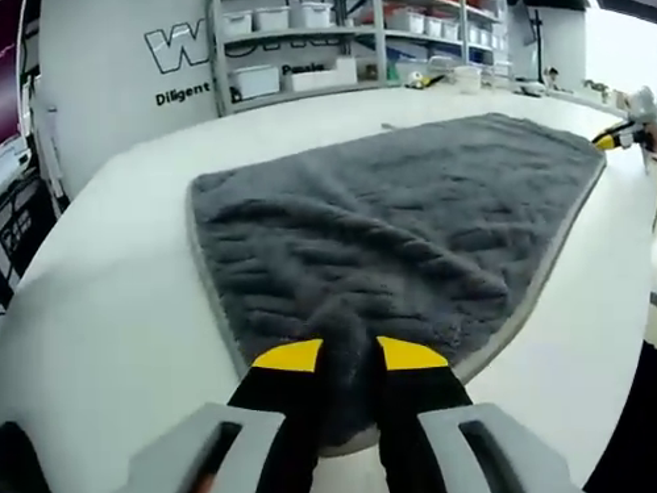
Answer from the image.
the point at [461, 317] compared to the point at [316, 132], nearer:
the point at [461, 317]
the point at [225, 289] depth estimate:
0.168 metres
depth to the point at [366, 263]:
0.170 metres
